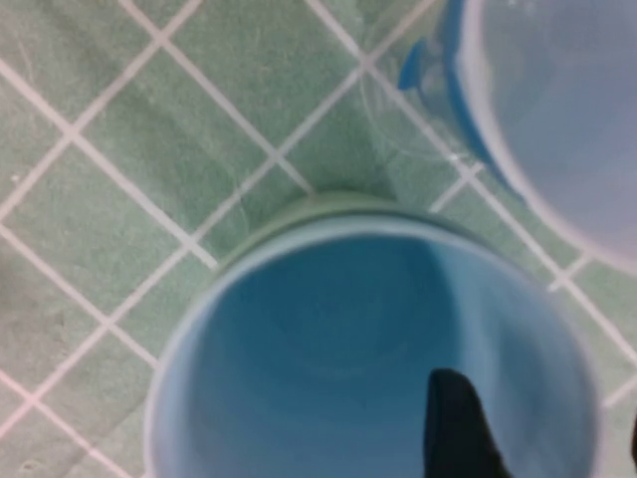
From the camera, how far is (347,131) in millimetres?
208

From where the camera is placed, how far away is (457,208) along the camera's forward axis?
21.6 centimetres

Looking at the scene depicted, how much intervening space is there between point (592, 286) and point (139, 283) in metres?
0.166

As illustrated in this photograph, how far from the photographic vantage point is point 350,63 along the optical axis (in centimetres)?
20.3

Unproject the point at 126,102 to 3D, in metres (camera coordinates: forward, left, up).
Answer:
(0.202, 0.061, 0.048)

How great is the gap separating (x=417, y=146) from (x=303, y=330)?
7.8cm

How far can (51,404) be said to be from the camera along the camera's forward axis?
225 mm

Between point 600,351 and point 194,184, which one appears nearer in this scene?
point 194,184

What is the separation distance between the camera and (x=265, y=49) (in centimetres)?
20.0

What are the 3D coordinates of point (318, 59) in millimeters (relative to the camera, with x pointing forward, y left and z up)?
(202, -2, 63)

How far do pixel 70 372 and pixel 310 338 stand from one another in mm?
89

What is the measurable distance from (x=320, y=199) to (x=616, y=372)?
0.135 m

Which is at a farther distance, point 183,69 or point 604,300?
point 604,300

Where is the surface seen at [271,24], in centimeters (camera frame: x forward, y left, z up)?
(19.9, 1.3, 7.3)

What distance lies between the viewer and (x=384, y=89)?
0.673 feet

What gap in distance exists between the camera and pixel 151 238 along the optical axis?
0.698 ft

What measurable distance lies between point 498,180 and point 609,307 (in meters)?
0.067

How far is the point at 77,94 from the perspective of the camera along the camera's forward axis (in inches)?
7.89

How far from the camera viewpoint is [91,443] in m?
0.230

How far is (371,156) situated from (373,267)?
40 mm

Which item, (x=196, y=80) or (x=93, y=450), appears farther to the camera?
(x=93, y=450)
